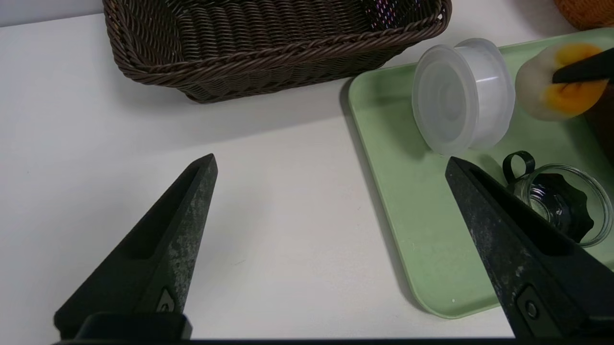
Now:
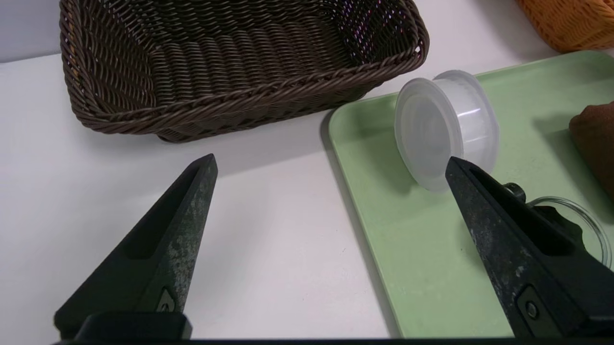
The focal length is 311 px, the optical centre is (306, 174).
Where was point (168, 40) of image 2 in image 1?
[195, 4]
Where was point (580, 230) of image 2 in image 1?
[585, 197]
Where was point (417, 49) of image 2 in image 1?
[439, 16]
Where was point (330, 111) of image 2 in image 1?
[349, 78]
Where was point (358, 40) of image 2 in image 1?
[379, 10]
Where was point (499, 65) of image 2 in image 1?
[519, 39]
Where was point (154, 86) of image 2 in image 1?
[182, 48]
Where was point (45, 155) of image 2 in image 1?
[80, 110]
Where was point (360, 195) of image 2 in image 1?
[375, 158]
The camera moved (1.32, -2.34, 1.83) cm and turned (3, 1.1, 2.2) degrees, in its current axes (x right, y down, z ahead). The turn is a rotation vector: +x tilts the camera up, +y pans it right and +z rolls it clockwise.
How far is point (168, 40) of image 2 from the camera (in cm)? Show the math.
Same point in image 1: (195, 4)
Lens distortion: small
Corrected for the turn = (195, 4) rotated by (-3, -1.1, -2.2) degrees = (185, 28)
Parallax in x = 185 - 168 = 17 px
Pixels from centre = 185 - 306 = -121 px
Depth = (focal length · move right - pixels from centre · move ahead) / parallax = (311 · 1.32 - (-121) · 1.83) / 17 = (410.52 - (-221.43)) / 17 = 631.95 / 17 = 37.2 cm
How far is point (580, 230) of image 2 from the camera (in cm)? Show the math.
Same point in image 1: (585, 197)
Lens distortion: small
Corrected for the turn = (585, 197) rotated by (-3, -1.1, -2.2) degrees = (577, 202)
Parallax in y = 202 - 230 = -28 px
Pixels from centre = 202 - 174 = 28 px
Depth = (focal length · move down - pixels from centre · move ahead) / parallax = (311 · (-2.34) - 28 · 1.83) / (-28) = (-727.74 - 51.24) / (-28) = -778.98 / (-28) = 27.8 cm
